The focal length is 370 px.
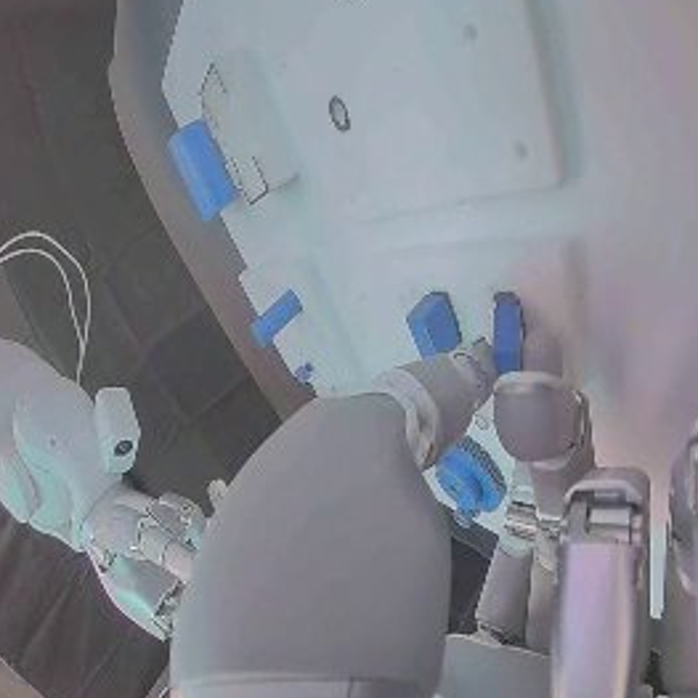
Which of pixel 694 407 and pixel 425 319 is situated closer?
pixel 694 407

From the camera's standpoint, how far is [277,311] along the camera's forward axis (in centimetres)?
27.2

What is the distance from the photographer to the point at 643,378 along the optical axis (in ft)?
0.32

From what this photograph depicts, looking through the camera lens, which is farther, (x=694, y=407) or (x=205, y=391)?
(x=205, y=391)

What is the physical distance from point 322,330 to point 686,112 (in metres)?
0.24

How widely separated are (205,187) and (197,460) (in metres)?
1.13

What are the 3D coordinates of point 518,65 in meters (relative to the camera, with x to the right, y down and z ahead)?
(0.040, -0.064, 0.082)

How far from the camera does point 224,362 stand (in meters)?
1.28

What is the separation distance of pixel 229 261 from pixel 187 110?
6.41 inches

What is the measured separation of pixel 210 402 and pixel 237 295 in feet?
2.81

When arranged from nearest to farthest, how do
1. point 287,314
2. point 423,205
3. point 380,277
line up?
point 423,205, point 380,277, point 287,314

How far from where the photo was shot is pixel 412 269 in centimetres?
16.9

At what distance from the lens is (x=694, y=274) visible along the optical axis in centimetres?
7.1

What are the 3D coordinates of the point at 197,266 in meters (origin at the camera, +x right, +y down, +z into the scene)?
(-0.254, -0.113, 0.600)

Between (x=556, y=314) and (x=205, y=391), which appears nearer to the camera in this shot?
(x=556, y=314)

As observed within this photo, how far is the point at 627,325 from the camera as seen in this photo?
9.6cm

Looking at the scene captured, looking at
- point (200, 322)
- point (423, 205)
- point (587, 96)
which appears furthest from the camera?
point (200, 322)

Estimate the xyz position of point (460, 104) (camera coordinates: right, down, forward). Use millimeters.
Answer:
(30, -63, 104)

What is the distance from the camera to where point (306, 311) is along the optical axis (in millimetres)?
282

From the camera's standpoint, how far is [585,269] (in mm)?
101

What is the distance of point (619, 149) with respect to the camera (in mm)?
76

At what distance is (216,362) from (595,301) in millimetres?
1273

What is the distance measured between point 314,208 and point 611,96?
0.17 m
